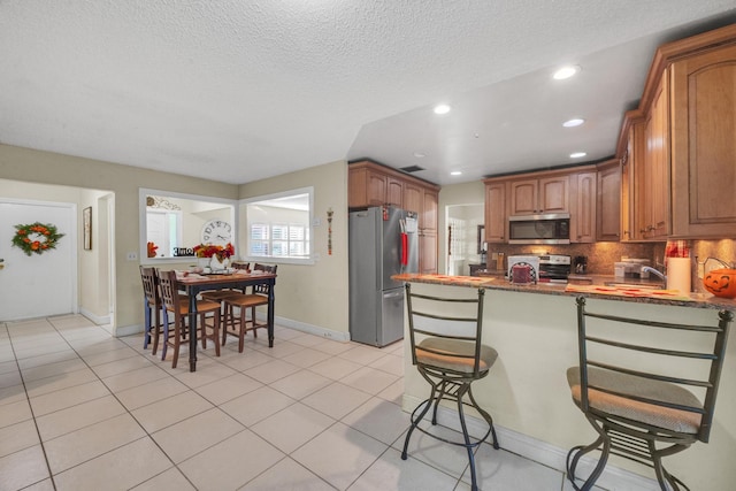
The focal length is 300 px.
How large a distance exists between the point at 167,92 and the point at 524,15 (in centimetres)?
241

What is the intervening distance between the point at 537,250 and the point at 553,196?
853mm

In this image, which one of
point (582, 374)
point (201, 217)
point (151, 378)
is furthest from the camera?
point (201, 217)

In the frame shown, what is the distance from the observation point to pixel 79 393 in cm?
256

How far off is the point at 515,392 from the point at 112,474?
7.78 ft

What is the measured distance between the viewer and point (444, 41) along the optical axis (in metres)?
1.70

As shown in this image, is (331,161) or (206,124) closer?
(206,124)

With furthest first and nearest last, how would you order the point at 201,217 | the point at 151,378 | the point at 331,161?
the point at 201,217, the point at 331,161, the point at 151,378

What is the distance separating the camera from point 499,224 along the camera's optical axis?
4723mm

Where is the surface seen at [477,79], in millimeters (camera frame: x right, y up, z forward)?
(761, 1147, 2088)

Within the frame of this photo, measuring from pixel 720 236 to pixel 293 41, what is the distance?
2.45m

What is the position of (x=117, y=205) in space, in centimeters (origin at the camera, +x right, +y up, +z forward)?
(-340, 55, 410)

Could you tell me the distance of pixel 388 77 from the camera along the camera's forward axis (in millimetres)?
2061

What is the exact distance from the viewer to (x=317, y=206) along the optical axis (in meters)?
4.24

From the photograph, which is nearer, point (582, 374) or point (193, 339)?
point (582, 374)

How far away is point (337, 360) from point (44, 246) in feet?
17.9

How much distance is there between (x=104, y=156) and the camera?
3.80 meters

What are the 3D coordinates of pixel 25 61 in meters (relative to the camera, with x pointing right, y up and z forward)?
(-2.13, 1.14, 1.87)

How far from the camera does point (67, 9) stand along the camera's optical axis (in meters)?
1.48

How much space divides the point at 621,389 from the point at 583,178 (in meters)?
3.72

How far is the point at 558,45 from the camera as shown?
1717 millimetres

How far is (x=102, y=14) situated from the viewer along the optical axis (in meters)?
1.50

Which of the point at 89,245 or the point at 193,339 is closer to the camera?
the point at 193,339
